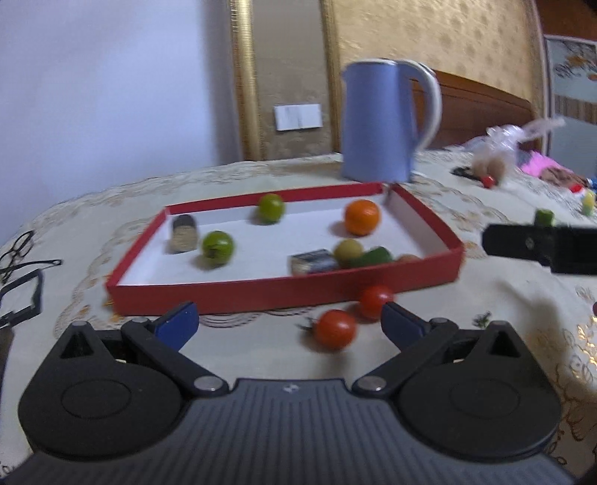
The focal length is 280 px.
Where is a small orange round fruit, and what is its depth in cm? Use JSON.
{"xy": [361, 214], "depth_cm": 29.5}
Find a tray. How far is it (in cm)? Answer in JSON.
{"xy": [312, 221], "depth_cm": 34.7}
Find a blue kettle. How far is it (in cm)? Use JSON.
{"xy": [382, 138], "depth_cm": 44.7}
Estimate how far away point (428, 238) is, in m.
0.27
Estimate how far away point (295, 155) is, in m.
1.00
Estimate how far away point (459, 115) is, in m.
1.17
